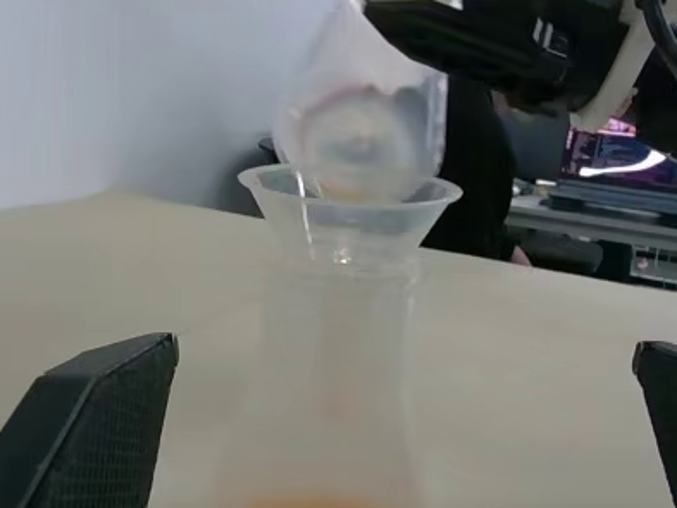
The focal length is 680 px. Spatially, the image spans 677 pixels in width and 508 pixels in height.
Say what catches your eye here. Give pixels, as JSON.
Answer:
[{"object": "bottle", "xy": [328, 472]}, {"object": "funnel", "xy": [347, 210]}]

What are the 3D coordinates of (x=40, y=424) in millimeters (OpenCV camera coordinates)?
(-30, 17, 67)

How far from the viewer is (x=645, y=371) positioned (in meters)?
0.096

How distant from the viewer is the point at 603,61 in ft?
0.830

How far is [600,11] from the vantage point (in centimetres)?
24.6

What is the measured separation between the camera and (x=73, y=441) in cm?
6.5

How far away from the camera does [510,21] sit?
0.248 meters

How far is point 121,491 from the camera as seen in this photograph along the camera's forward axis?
0.076m

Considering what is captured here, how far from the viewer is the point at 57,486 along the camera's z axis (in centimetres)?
6.1

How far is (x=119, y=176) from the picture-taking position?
887mm
